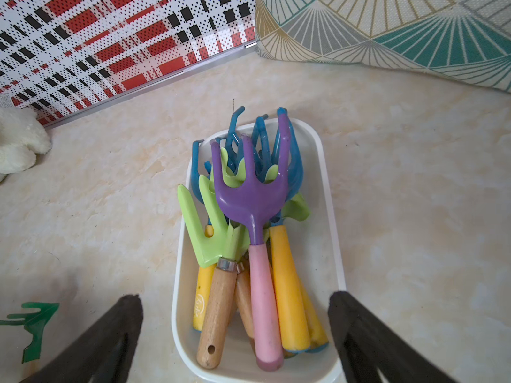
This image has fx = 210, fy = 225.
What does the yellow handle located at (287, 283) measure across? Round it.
1 inch
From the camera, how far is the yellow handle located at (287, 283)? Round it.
8 inches
